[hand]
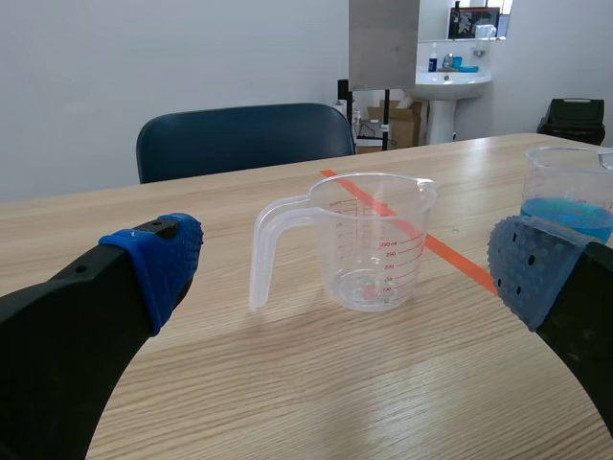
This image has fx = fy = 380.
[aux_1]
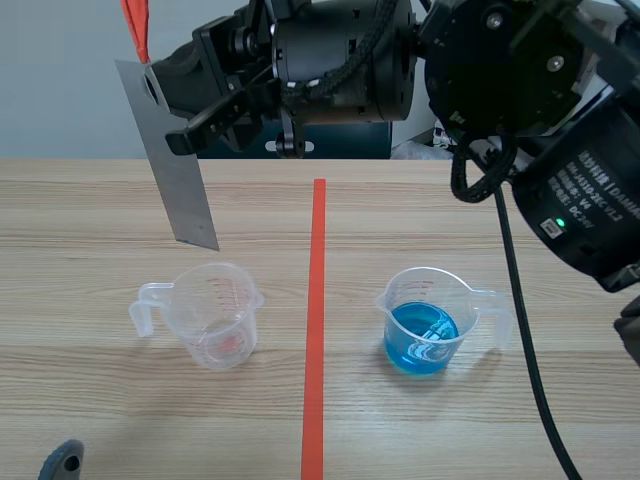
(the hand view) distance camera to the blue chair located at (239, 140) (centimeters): 69
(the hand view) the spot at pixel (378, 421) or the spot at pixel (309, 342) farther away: spot at pixel (309, 342)
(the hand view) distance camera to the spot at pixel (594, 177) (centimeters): 29
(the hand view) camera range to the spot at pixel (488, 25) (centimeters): 190
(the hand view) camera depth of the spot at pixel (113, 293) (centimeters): 8
